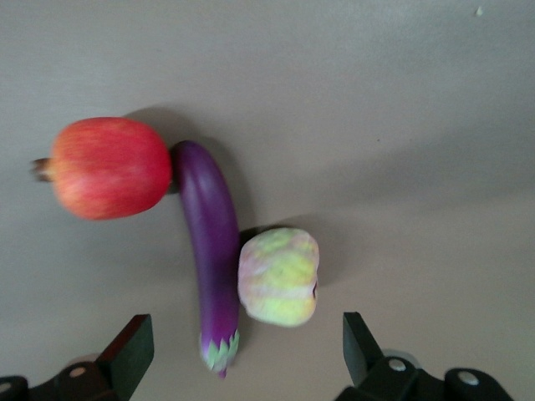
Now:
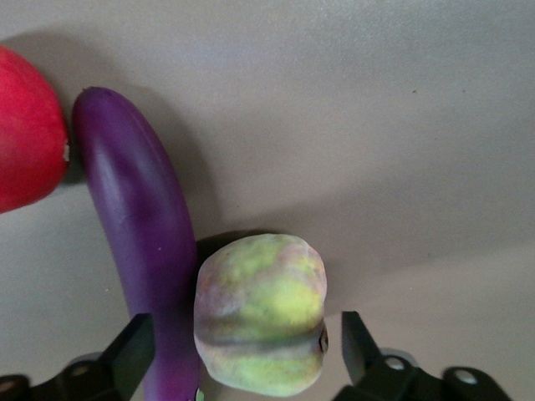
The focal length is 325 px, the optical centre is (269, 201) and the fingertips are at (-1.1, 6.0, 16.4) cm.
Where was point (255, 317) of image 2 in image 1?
[275, 275]
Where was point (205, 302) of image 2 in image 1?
[245, 266]
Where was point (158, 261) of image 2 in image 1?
[218, 243]
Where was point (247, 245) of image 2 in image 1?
[271, 234]
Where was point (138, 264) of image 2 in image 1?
[206, 244]
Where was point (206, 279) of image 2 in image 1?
[246, 254]
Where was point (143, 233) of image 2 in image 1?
[210, 226]
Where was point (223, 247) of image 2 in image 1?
[257, 235]
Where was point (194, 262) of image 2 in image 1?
[238, 244]
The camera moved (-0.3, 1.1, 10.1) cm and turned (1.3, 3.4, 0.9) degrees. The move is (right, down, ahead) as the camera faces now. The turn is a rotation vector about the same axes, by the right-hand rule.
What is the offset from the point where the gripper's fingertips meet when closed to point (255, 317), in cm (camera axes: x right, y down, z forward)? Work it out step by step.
Match in image 1: (275, 275)
Lens distortion: small
Without the rotation = (275, 275) rotated by (-1.3, -3.4, -0.9) degrees = (257, 283)
Disparity in y = 283 - 317 = -34 px
Pixels from centre = 283 - 201 = 82 px
Depth = (focal length * move down - pixels from centre * move ahead) / disparity = (325 * 1.1 - 82 * 10.1) / (-34) = (357.5 - 828.2) / (-34) = -470.7 / (-34) = 13.8 cm
Right of the camera = (x - centre x) * depth / focal length = (255 - 269) * 13.8 / 325 = -0.6 cm
Down from the camera = (y - centre y) * depth / focal length = (317 - 201) * 13.8 / 325 = 4.9 cm
Offset = (right, down, depth) - fingertips = (-0.6, 4.9, 13.8) - (-1.1, 6.0, 16.4) = (0.5, -1.1, -2.6) cm
Would the fingertips close on that exact spot? maybe
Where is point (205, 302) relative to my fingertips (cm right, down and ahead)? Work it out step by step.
Match in image 1: (245, 266)
Lens distortion: small
Without the rotation = (245, 266) rotated by (-1.3, -3.4, -0.9) degrees = (226, 275)
Disparity in y = 275 - 302 = -27 px
Pixels from centre = 275 - 201 = 74 px
Depth = (focal length * move down - pixels from centre * move ahead) / disparity = (325 * 1.1 - 74 * 10.1) / (-27) = (357.5 - 747.4) / (-27) = -389.9 / (-27) = 14.4 cm
Right of the camera = (x - centre x) * depth / focal length = (205 - 269) * 14.4 / 325 = -2.8 cm
Down from the camera = (y - centre y) * depth / focal length = (302 - 201) * 14.4 / 325 = 4.5 cm
Offset = (right, down, depth) - fingertips = (-2.8, 4.5, 14.4) - (-1.1, 6.0, 16.4) = (-1.7, -1.5, -2.0) cm
Would the fingertips close on that exact spot? maybe
